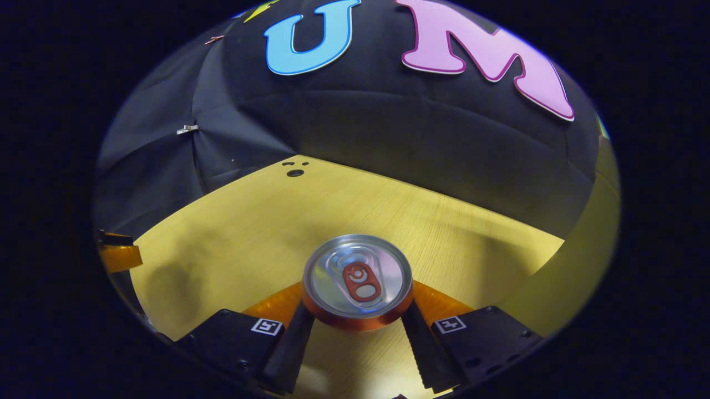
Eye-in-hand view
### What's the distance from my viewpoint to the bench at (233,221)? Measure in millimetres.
It's 328 mm away.

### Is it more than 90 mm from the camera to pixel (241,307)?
yes

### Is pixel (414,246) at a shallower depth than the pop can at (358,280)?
no

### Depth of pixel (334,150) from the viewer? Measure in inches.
Somewhere near 20.8 in.

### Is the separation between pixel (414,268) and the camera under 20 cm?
no

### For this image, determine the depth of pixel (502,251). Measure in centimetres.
Pixel (502,251) sits about 26.7 cm away.

